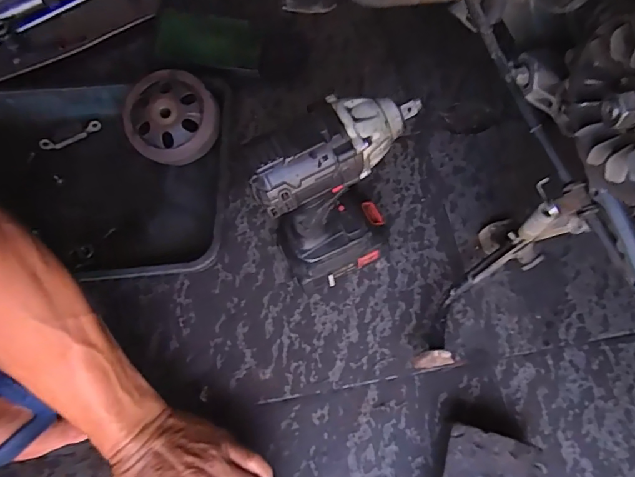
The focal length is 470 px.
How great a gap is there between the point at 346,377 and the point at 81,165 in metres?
0.442

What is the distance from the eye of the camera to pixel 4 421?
1.551 ft

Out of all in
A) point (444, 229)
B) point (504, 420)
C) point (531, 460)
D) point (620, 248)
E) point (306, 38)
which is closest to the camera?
point (620, 248)

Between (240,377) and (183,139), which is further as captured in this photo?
(183,139)

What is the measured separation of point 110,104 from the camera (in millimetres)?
668

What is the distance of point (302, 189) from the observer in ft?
1.148

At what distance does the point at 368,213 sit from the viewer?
0.526 meters

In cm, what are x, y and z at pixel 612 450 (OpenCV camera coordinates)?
(29.2, 20.9, 46.6)

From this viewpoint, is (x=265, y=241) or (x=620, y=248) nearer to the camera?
(x=620, y=248)

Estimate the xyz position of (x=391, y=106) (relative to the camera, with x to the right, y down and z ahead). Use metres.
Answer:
(0.056, -0.100, 0.352)

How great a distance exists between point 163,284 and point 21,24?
1.659ft

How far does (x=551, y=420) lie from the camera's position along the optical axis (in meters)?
0.481

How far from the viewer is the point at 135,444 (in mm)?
413

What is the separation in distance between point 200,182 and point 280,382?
271 millimetres

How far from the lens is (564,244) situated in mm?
547

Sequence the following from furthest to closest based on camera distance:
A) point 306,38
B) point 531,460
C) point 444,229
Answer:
point 306,38, point 444,229, point 531,460

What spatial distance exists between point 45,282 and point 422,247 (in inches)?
15.13

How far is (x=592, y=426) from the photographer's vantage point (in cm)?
47.6

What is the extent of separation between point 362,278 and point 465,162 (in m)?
0.208

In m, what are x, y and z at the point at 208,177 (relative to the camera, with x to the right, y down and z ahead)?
(-0.141, -0.079, 0.618)

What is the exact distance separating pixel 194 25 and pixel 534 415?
2.129ft

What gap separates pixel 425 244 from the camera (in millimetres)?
563

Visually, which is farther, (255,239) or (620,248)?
(255,239)
